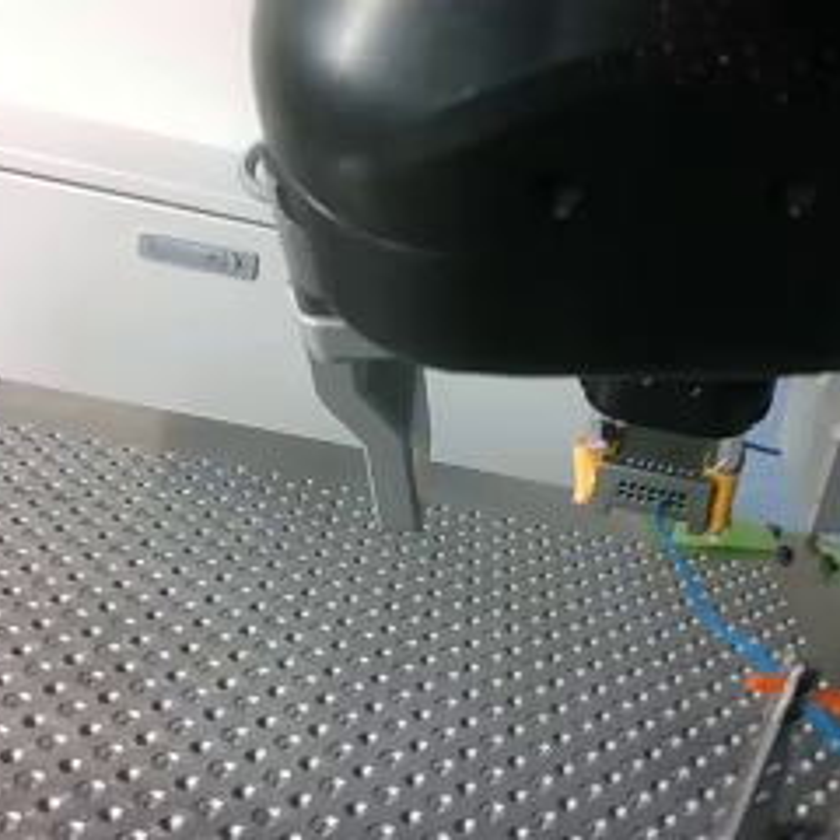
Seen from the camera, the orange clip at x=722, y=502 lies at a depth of sixteen inches.
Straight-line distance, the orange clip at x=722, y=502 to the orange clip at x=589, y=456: two inches.
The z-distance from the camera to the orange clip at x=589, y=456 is seventeen inches.
